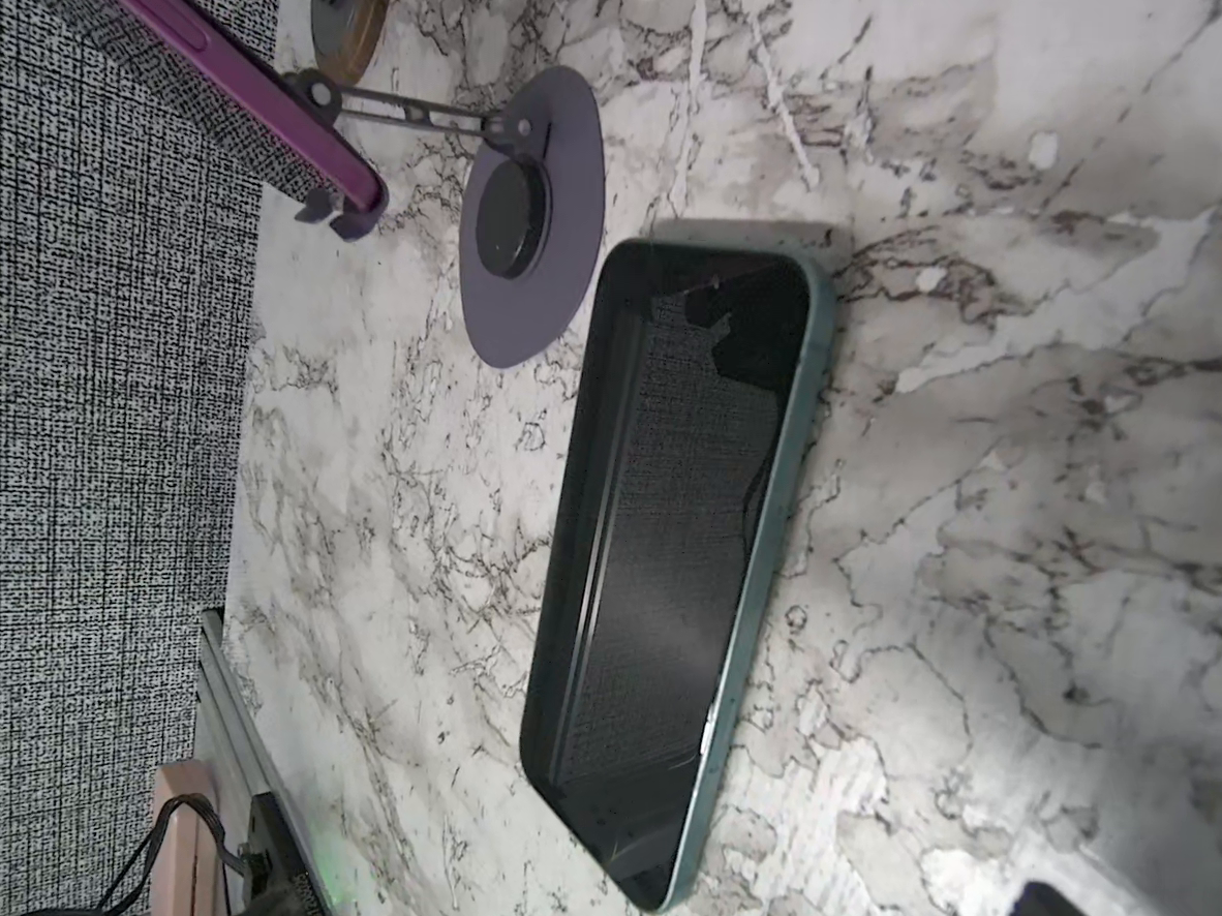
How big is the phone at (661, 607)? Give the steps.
True span: about 14.4 cm
Edges: (614, 880), (725, 249)
Span in pixels = sqrt((725 - 614)^2 + (880 - 249)^2) = 641 px
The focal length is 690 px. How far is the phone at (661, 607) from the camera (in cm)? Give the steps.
Depth = focal length * true span / span in pixels = 690 * 14.4 / 641 = 15.5 cm
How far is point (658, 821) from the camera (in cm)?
16.4
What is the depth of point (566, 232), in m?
0.207
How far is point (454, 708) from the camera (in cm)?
25.8
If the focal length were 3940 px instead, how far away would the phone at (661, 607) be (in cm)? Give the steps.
Depth = focal length * true span / span in pixels = 3940 * 14.4 / 641 = 88.5 cm
